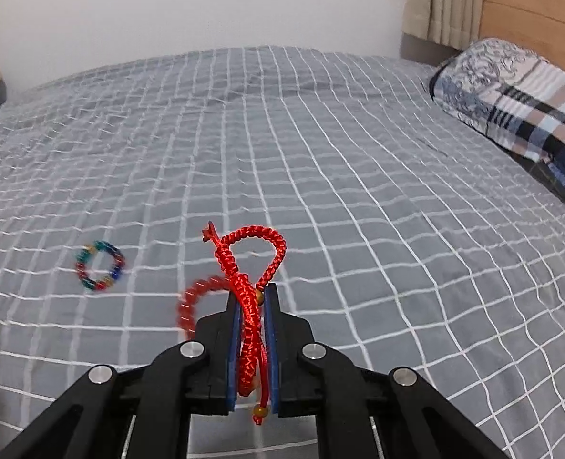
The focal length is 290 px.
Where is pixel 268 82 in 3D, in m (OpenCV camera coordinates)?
(-0.034, -0.408, 0.748)

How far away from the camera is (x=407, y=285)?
0.27 m

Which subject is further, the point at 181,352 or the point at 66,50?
the point at 66,50

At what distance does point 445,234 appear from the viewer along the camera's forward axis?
317 mm

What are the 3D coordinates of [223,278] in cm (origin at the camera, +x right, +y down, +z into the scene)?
(-5.4, 4.5, 26.6)

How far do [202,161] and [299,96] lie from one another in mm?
397

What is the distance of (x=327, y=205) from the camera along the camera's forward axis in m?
0.36

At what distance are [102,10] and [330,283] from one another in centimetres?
117.0

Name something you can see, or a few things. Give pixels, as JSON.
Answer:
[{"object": "red braided cord bracelet", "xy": [248, 273]}]

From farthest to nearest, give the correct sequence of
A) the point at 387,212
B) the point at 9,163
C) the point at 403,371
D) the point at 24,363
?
1. the point at 9,163
2. the point at 387,212
3. the point at 24,363
4. the point at 403,371

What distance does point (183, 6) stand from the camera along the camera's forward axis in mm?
773

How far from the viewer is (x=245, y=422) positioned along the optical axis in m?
0.17

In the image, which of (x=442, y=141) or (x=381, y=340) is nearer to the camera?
(x=381, y=340)

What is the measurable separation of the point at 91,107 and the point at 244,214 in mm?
692

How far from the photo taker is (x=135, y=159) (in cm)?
46.2

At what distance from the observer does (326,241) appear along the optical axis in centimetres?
31.1

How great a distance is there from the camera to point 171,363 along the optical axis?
64mm

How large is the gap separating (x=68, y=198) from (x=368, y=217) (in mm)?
430
